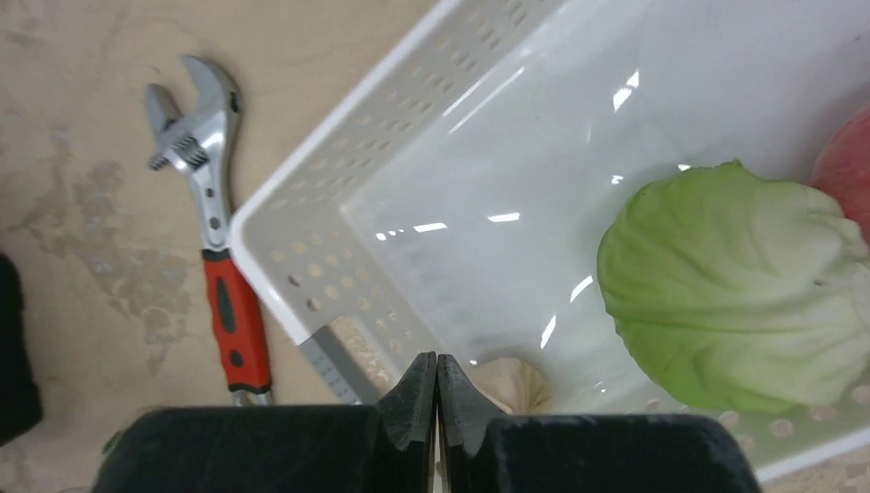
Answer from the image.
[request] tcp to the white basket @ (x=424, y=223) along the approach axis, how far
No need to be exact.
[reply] About 12 centimeters along the axis.
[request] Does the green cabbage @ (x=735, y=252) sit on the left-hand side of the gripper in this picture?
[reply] no
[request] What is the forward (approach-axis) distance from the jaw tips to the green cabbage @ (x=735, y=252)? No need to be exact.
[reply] 2 centimeters ahead.
